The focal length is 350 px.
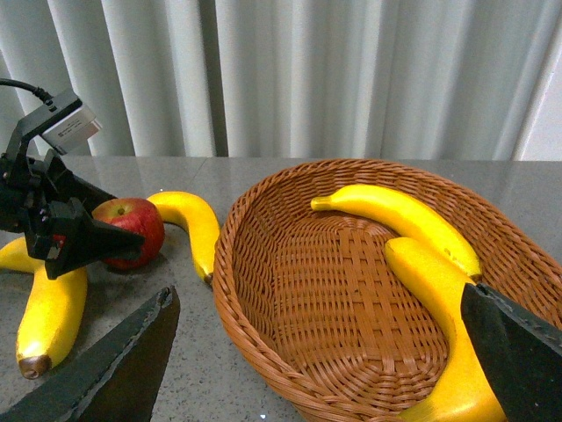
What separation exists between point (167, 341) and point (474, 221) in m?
0.337

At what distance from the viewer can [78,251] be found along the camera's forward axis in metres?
0.283

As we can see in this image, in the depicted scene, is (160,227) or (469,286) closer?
(469,286)

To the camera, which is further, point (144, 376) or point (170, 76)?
point (170, 76)

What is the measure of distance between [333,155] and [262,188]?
336 millimetres

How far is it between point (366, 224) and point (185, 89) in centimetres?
39.4

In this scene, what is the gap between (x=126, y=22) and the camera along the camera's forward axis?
1.763 feet

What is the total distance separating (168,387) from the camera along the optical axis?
247 millimetres

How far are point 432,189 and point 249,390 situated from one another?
0.288 meters

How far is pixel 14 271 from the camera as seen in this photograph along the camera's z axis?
35.8cm

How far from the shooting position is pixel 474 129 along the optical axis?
632 millimetres

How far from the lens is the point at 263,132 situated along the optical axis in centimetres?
65.5

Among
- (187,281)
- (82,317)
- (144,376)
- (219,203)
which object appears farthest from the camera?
(219,203)

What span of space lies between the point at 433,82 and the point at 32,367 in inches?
25.64

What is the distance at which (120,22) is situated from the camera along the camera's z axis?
0.533 meters

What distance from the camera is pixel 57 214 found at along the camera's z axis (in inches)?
10.10

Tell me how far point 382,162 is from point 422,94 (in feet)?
0.872

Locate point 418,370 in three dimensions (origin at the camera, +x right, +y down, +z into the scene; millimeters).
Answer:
(97, 110, 247)

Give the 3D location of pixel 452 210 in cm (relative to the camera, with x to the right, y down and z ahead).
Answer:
(18.2, -0.5, 37.1)

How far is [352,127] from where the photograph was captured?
2.126ft

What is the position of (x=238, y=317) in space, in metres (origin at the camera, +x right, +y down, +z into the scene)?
(-0.027, 0.063, 0.215)

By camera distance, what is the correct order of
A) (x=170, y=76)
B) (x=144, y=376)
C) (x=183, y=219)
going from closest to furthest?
(x=144, y=376)
(x=183, y=219)
(x=170, y=76)

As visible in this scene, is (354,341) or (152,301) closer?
(152,301)
